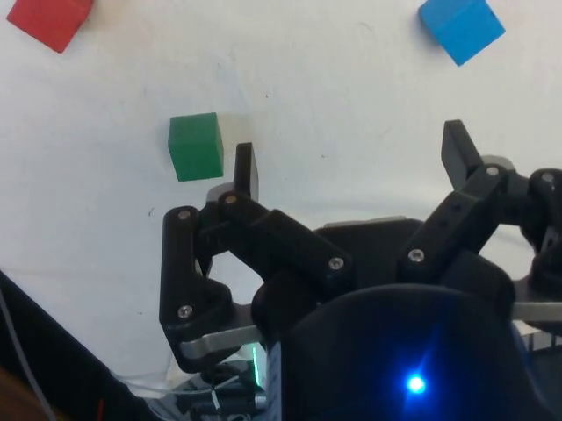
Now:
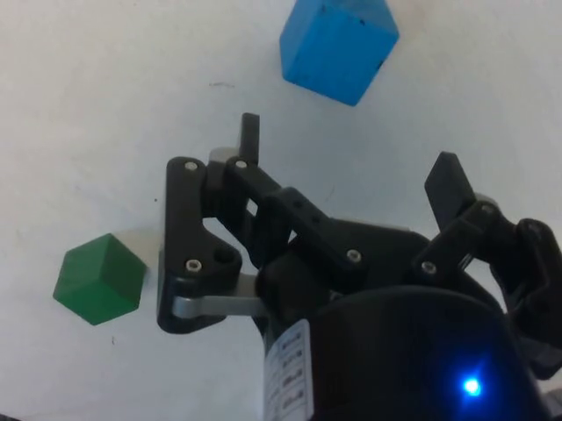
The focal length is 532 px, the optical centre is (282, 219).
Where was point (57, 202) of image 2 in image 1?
[195, 71]
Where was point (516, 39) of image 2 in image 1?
[542, 64]
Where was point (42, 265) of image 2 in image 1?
[144, 122]
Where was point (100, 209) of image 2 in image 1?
[223, 89]
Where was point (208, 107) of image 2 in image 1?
[348, 38]
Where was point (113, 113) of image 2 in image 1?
[284, 17]
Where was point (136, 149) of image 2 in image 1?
[281, 50]
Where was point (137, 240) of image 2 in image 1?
[231, 125]
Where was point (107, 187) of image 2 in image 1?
[240, 73]
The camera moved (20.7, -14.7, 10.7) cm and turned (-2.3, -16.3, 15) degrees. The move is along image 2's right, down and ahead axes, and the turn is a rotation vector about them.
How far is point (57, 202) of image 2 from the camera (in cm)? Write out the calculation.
In image 1: (195, 71)
Lens distortion: small
With the camera's turn undone = (195, 71) rotated by (2.3, 16.3, -15) degrees = (307, 58)
Shift in x = 307 − 57 = 250 px
Pixels from centre = 307 − 282 = 25 px
Depth = (focal length × move right − pixels from centre × move ahead) / shift = (532 × 20.7 − 25 × 10.7) / 250 = (11012.4 − 267.5) / 250 = 10744.9 / 250 = 43.0 cm
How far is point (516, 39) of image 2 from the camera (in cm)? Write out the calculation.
In image 1: (542, 64)
Lens distortion: small
With the camera's turn undone = (542, 64) rotated by (2.3, 16.3, -15) degrees = (703, -92)
Shift in x = 703 − 516 = 187 px
Pixels from centre = 703 − 282 = 421 px
Depth = (focal length × move right − pixels from centre × move ahead) / shift = (532 × 20.7 − 421 × 10.7) / 187 = (11012.4 − 4504.7) / 187 = 6507.7 / 187 = 34.8 cm
